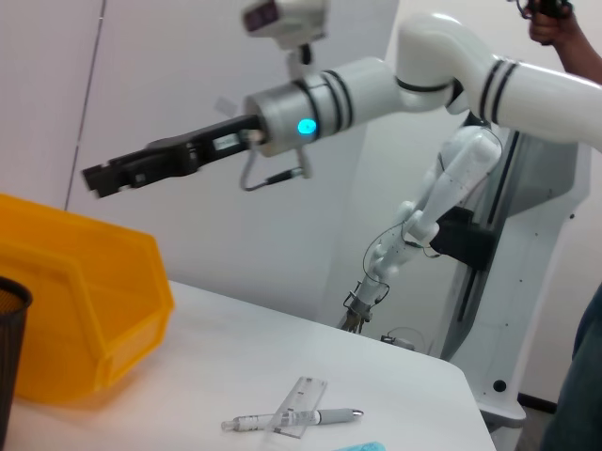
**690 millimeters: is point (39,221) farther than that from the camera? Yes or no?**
No

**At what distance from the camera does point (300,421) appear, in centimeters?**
~49.9 centimeters

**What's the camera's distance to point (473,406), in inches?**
~25.5 inches

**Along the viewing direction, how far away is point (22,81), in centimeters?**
~67.2 centimeters

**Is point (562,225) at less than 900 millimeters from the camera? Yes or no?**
No

